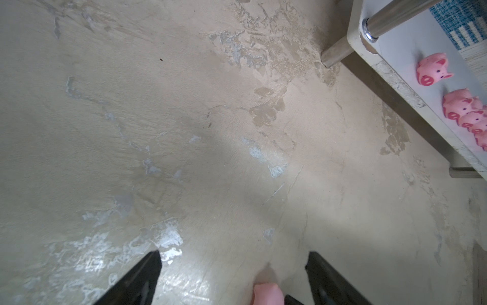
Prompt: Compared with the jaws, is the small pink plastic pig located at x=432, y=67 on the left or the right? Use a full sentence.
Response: Relative to my fingers, the small pink plastic pig located at x=432, y=67 is on my right.

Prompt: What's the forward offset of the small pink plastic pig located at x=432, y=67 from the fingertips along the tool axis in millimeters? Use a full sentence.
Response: In the gripper's forward direction, the gap from the tips to the small pink plastic pig located at x=432, y=67 measures 198 millimeters.

